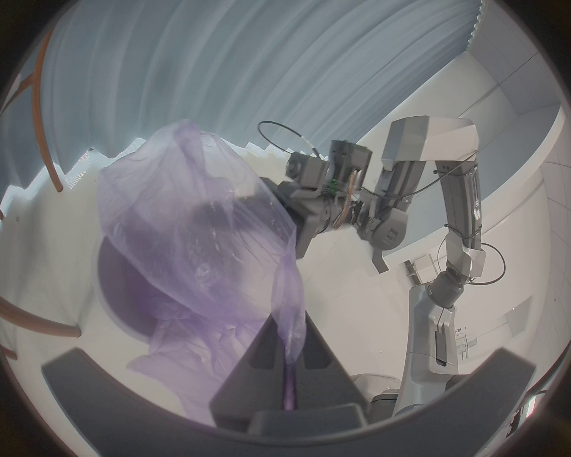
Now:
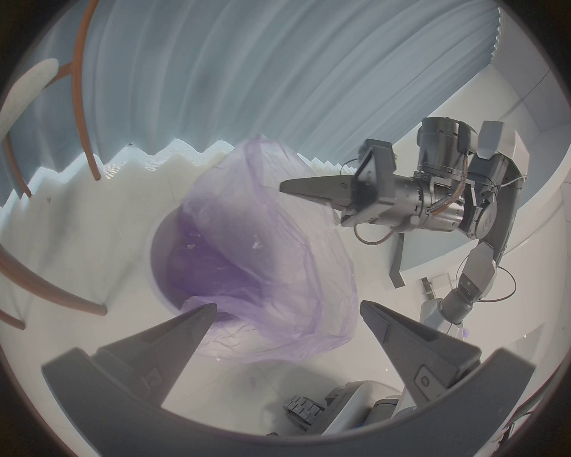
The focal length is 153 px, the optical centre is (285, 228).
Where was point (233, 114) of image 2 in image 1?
[195, 106]
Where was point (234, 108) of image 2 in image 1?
[196, 100]
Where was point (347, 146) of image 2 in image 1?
[321, 135]
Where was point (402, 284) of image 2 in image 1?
[386, 268]
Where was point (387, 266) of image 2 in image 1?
[369, 252]
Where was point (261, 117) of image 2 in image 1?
[227, 108]
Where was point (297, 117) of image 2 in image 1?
[265, 106]
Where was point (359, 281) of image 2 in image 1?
[342, 270]
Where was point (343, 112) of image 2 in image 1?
[314, 99]
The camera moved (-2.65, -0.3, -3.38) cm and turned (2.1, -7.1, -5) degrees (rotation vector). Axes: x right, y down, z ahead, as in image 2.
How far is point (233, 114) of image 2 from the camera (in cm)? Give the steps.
Match in image 1: (195, 106)
Lens distortion: too large to triangulate
Estimated depth ≈ 50.0 cm
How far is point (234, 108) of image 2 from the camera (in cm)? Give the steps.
Match in image 1: (196, 100)
Lens distortion: too large to triangulate
Estimated depth ≈ 47.7 cm
